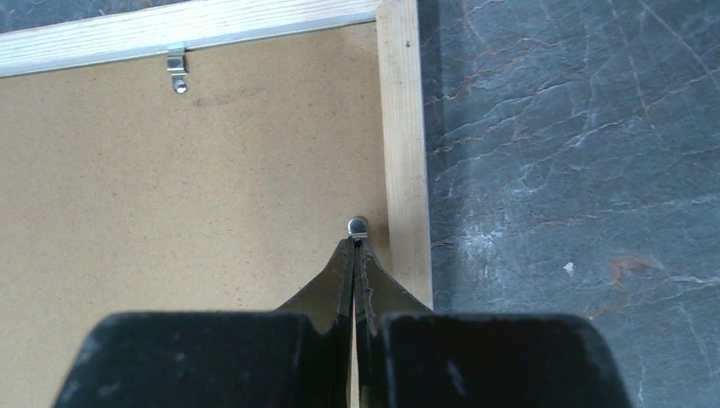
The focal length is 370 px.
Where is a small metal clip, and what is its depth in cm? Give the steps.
Position in the image: (176, 54)
Opposite edges: (174, 48), (178, 94)
Size in pixels = sqrt((178 - 174)^2 + (94 - 48)^2) = 46 px
Real size: about 1.9 cm
Distance from the camera = focal length * real size / size in pixels = 370 * 1.9 / 46 = 15.3 cm
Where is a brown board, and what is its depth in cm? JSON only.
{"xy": [181, 197], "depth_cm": 17.0}
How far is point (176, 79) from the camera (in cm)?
16.3
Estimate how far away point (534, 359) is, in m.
0.031
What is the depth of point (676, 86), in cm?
13.4
